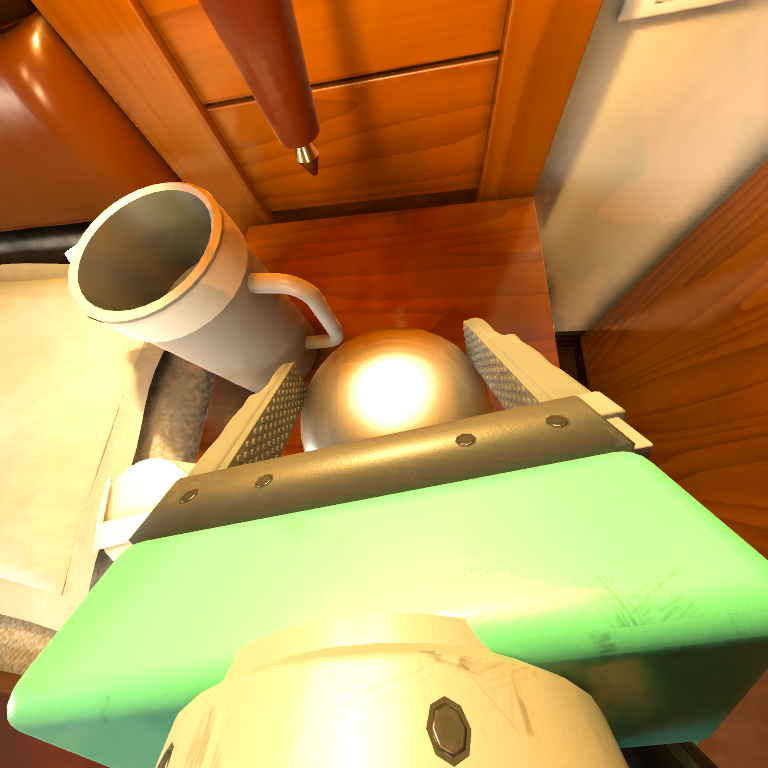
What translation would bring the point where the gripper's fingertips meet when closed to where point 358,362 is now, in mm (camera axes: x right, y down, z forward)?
(-14, 3, -8)

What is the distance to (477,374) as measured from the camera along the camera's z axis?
170 mm

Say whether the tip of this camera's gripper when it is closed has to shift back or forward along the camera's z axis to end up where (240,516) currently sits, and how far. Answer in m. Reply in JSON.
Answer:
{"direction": "back", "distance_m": 0.121}

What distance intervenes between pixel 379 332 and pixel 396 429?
6.4cm

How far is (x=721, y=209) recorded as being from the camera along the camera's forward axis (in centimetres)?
45.1

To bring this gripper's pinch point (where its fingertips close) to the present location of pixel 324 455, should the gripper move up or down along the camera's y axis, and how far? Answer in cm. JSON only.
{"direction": "down", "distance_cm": 3.4}

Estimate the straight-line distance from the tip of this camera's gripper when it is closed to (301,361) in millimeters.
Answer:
190

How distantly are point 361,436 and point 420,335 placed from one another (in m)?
0.07

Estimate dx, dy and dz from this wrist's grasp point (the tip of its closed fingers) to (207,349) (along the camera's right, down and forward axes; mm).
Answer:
(-148, -13, 62)

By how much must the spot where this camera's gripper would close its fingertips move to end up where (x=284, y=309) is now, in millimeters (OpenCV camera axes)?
(-100, -60, 112)

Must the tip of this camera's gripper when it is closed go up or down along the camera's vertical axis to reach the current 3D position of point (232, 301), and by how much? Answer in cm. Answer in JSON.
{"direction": "up", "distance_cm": 4.9}

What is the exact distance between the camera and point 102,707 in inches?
1.62

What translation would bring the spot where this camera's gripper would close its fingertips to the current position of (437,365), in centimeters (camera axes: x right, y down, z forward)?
(3.3, 0.5, -1.6)

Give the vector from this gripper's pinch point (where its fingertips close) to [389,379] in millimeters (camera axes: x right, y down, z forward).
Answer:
(5, 13, -14)

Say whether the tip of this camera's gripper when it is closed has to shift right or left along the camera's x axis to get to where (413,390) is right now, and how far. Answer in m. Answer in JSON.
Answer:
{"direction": "right", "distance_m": 0.019}

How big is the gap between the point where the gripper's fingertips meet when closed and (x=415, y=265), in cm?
26.9

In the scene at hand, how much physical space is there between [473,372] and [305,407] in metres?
0.10

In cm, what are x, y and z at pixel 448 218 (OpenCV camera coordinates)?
(9.3, -23.8, 42.0)

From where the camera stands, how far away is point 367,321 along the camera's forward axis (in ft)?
1.28

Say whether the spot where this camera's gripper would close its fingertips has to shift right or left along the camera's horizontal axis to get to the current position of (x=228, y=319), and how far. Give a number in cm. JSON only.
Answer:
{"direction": "left", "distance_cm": 12.3}
